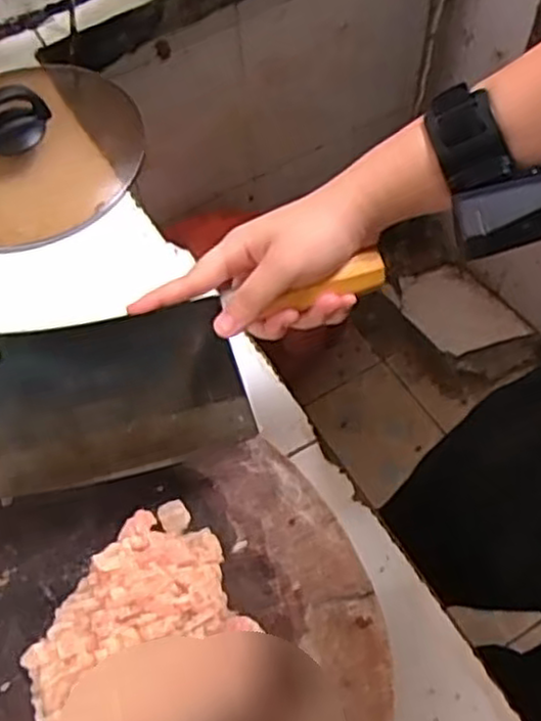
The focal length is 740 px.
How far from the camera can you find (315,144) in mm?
1294

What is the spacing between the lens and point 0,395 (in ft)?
1.438

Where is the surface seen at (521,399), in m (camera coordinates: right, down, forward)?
(0.182, 0.028, 0.542)

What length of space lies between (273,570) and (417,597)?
0.344ft

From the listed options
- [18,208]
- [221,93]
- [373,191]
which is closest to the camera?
[373,191]

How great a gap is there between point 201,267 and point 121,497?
6.96 inches

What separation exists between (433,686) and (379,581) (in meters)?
0.073

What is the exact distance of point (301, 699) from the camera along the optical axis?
0.440 metres

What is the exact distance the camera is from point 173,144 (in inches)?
44.60

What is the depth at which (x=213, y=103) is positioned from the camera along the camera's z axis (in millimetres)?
1128

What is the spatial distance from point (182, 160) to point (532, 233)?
2.795 feet

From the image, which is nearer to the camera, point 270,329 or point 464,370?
point 270,329

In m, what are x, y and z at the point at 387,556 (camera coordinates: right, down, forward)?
(0.081, 0.137, 0.517)

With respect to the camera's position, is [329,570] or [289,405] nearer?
[329,570]

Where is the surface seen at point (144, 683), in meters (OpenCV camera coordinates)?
(-0.076, 0.195, 0.442)

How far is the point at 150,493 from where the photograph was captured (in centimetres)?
50.7

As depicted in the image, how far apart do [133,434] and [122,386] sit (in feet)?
0.111

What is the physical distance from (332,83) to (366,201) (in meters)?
0.905

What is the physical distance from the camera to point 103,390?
45.0 centimetres

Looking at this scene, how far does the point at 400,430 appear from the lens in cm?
140.0

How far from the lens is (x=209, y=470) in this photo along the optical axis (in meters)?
0.513

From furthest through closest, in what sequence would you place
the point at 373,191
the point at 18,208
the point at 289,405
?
1. the point at 18,208
2. the point at 289,405
3. the point at 373,191
